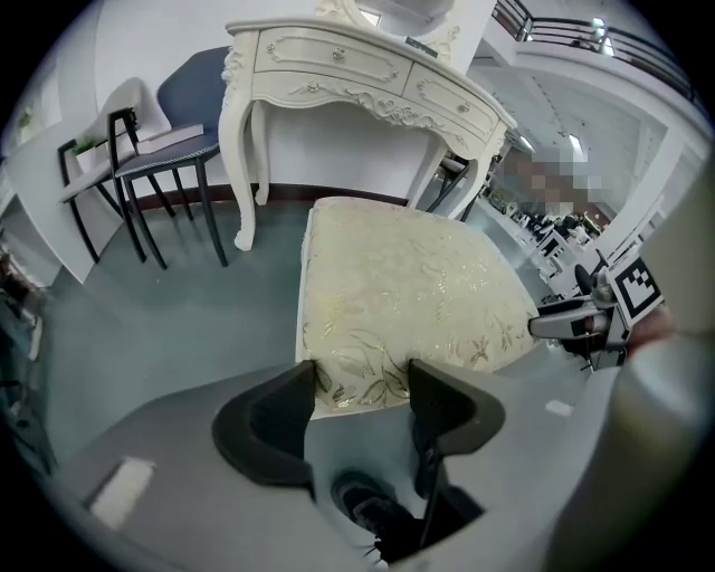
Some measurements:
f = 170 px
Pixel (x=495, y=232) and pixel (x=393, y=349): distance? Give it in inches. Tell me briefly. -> I'd say 94.8 inches.
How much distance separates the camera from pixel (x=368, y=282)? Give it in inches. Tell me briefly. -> 4.5 inches from the camera.
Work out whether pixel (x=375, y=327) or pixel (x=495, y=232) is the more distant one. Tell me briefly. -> Pixel (x=495, y=232), it's more distant.
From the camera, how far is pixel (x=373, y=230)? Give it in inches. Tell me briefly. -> Around 5.5 inches.
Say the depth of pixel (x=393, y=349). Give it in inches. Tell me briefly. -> 3.8 inches or so.
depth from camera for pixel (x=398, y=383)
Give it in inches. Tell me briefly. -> It's roughly 3.5 inches from the lens.
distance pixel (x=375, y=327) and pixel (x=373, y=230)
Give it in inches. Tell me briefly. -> ~3.3 inches
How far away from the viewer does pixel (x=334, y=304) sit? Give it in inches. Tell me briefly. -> About 4.1 inches from the camera.
